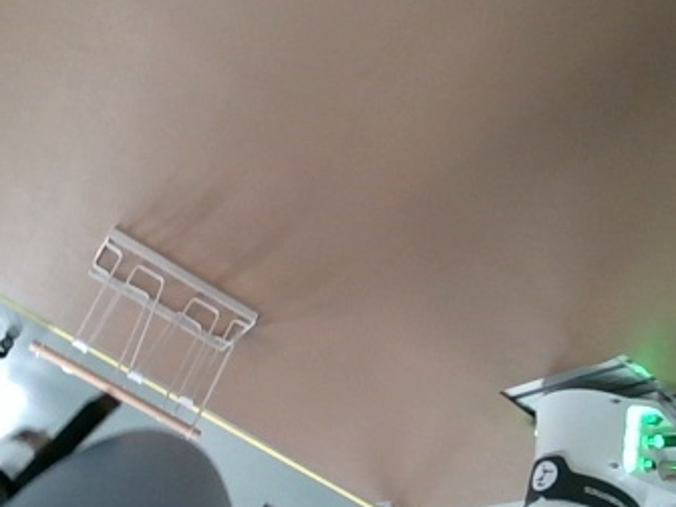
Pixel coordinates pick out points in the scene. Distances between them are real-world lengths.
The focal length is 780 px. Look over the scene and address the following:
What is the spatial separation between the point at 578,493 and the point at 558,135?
0.417 meters

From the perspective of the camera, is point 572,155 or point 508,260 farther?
point 508,260

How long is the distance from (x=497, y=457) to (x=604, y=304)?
457 millimetres

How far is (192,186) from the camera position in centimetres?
88.6

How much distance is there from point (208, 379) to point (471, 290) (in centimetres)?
52.9

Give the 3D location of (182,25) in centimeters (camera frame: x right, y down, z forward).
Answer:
(-13.8, -20.0, 70.0)

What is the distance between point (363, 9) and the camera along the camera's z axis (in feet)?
2.058

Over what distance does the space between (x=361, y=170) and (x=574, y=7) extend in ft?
0.873

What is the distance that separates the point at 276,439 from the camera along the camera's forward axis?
4.737 feet

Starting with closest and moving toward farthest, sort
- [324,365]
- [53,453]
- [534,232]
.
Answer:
[53,453], [534,232], [324,365]

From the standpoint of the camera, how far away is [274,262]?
958 millimetres

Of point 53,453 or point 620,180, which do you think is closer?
point 53,453

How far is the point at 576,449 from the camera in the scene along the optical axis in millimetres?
893

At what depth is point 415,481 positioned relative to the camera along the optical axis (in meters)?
1.377

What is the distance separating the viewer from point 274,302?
1.035 m

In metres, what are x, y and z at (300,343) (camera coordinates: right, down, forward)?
(-0.054, 0.129, 1.103)

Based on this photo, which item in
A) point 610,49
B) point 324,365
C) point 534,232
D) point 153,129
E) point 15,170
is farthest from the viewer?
point 324,365

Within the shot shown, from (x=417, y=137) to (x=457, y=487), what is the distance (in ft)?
2.679

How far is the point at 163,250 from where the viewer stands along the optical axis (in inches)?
40.31

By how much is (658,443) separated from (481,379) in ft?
0.729

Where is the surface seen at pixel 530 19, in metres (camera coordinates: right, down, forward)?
(0.137, -0.167, 0.588)

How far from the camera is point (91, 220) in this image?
1.024 meters

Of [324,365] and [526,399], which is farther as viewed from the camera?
[324,365]
